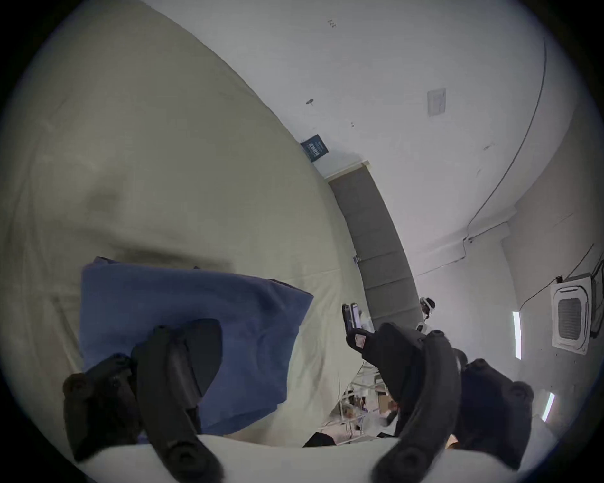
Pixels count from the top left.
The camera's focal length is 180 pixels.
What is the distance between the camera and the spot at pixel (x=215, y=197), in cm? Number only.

24.8

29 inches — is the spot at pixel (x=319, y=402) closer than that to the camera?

yes

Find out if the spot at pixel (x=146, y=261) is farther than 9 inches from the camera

no

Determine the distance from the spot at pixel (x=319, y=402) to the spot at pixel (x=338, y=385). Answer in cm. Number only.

13.4

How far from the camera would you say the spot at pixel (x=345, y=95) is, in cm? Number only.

74.6

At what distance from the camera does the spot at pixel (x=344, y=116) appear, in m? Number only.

0.876

